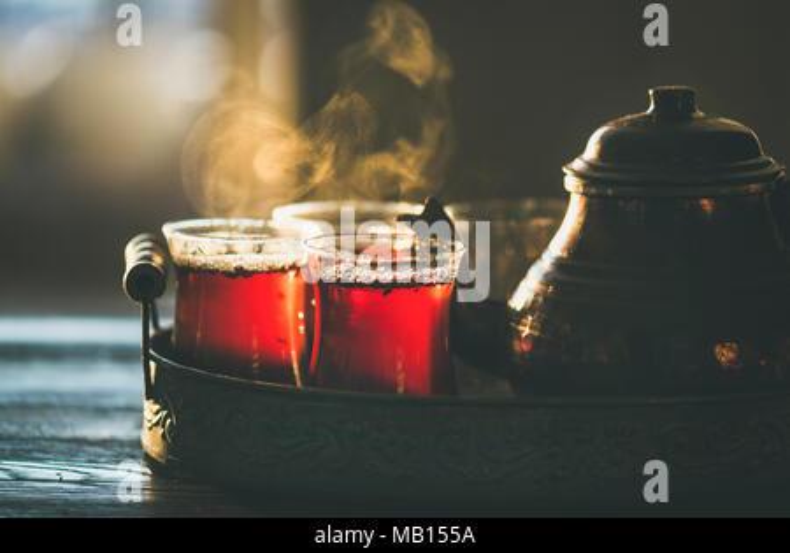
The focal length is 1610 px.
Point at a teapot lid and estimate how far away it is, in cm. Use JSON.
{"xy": [671, 153], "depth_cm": 67.4}
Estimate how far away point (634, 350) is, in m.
0.664
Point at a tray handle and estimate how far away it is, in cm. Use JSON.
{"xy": [146, 288], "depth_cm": 72.0}
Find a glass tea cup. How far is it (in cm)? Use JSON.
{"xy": [239, 297], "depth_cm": 72.5}
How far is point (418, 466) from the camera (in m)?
0.647
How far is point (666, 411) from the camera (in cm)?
64.4
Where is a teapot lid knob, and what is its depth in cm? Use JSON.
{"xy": [673, 102], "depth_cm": 69.2}
